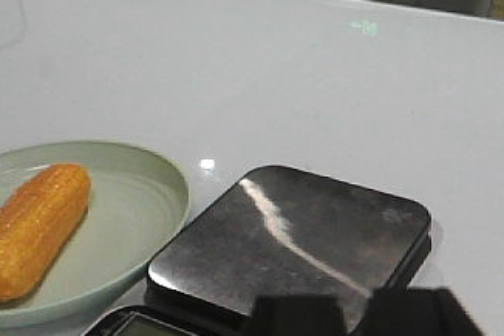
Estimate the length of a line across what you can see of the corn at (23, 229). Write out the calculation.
Actual span: about 4.8 cm
Edge pixels: (1, 207), (53, 259)
Apparent span = sqrt((53 - 1)^2 + (259 - 207)^2) = 74 px
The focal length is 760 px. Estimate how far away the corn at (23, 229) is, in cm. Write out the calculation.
Depth = focal length * actual span / apparent span = 760 * 4.8 / 74 = 49.3 cm
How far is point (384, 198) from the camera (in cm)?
50.5
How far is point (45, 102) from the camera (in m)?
0.721
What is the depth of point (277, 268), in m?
0.445
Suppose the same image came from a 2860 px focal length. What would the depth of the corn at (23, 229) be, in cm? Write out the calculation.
Depth = focal length * actual span / apparent span = 2860 * 4.8 / 74 = 185.5 cm
